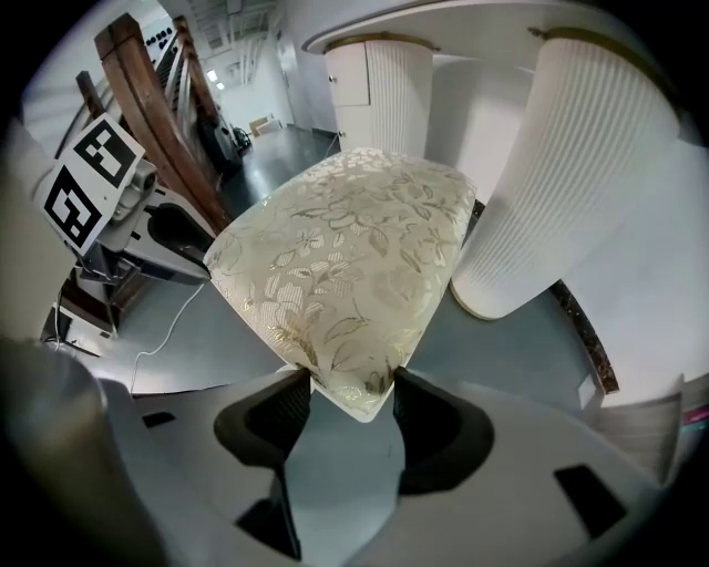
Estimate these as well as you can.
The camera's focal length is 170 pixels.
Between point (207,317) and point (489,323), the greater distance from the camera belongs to point (207,317).
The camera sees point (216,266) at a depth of 14.5 centimetres.
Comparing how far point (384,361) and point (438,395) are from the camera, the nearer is point (438,395).
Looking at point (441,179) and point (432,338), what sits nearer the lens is point (441,179).
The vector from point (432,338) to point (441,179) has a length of 44.7 centimetres.
